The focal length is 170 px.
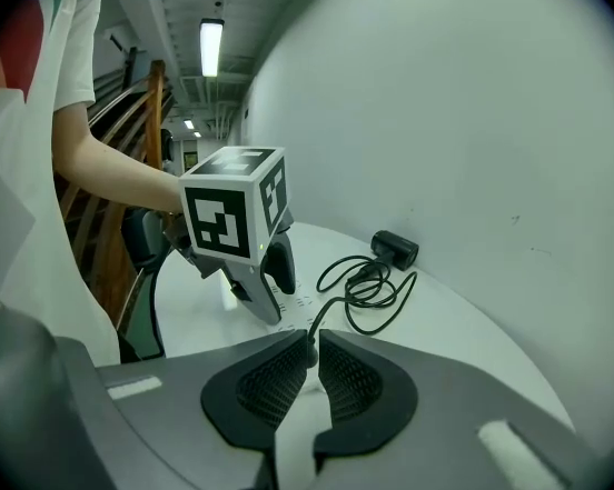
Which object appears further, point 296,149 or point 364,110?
point 296,149

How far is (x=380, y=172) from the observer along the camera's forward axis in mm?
472

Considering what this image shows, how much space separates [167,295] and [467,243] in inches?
25.43

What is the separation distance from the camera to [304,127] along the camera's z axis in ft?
2.624

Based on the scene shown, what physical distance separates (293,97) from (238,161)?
1126 mm

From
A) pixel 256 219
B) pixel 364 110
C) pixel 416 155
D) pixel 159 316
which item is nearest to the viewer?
pixel 256 219

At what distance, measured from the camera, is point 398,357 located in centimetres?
6.3

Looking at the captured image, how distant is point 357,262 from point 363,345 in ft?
1.157

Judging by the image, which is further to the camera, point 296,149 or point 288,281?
point 296,149

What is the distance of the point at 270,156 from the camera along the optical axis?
0.399 feet

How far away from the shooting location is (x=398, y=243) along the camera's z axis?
1.297ft

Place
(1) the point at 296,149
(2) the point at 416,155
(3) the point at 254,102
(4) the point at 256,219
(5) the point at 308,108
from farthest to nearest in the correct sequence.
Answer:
(3) the point at 254,102 > (1) the point at 296,149 > (5) the point at 308,108 > (2) the point at 416,155 > (4) the point at 256,219

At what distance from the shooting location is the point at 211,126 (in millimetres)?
3353

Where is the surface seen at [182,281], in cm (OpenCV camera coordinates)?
(-26.4, 7.7, 30.7)

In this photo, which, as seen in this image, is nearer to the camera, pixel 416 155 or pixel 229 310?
pixel 229 310

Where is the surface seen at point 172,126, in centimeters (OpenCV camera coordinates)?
(-355.8, -316.8, 323.2)

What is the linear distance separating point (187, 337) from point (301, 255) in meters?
0.317

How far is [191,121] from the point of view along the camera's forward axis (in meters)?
3.230

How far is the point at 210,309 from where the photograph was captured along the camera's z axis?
0.259 metres

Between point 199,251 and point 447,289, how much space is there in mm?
489

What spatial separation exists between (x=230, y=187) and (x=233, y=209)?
1.5cm

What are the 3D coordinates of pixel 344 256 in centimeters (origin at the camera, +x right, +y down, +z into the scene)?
(10.2, 3.0, 45.1)

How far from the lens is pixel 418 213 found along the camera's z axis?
1.283 feet
